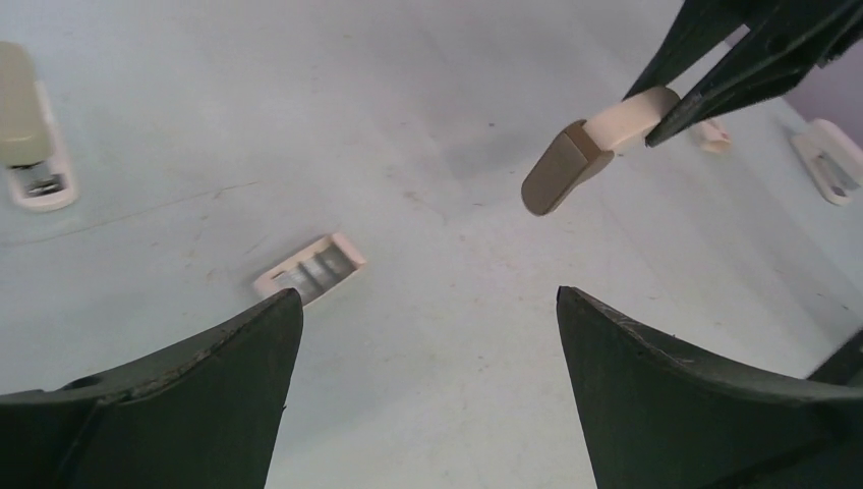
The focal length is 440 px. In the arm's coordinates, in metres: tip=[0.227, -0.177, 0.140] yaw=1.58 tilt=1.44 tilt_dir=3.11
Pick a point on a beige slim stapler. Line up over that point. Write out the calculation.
Beige slim stapler: pixel (29, 143)
Spot straight below the gripper: (368, 391)
Gap right in the picture: about -0.192 m
Gap up in the picture: about 0.101 m
Picture right, in the arm's axes = (cos(yaw), sin(yaw)) = (cos(1.58), sin(1.58)) = (-0.009, 1.000)
Picture up, in the arm's axes = (-sin(yaw), cos(yaw)) = (-1.000, -0.009)
Move = gap right * picture right + gap up * picture up = -0.192 * (-0.009, 1.000) + 0.101 * (-1.000, -0.009) = (-0.099, -0.193) m
Goal = tip + move = (0.227, -0.177) + (-0.099, -0.193) = (0.128, -0.370) m
Length of the move = sqrt((-0.099)^2 + (-0.193)^2) = 0.217 m
Lined up before the move (within 0.02 m)? 0.217 >= 0.02, so no
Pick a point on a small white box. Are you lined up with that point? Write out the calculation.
Small white box: pixel (310, 269)
Spot straight below the gripper: (368, 391)
Gap right in the picture: about -0.043 m
Gap up in the picture: about 0.074 m
Picture right, in the arm's axes = (cos(yaw), sin(yaw)) = (cos(1.58), sin(1.58)) = (-0.009, 1.000)
Picture up, in the arm's axes = (-sin(yaw), cos(yaw)) = (-1.000, -0.009)
Move = gap right * picture right + gap up * picture up = -0.043 * (-0.009, 1.000) + 0.074 * (-1.000, -0.009) = (-0.074, -0.044) m
Goal = tip + move = (0.227, -0.177) + (-0.074, -0.044) = (0.153, -0.221) m
Length of the move = sqrt((-0.074)^2 + (-0.044)^2) = 0.086 m
Lined up (within 0.02 m)? 0.086 >= 0.02, so no
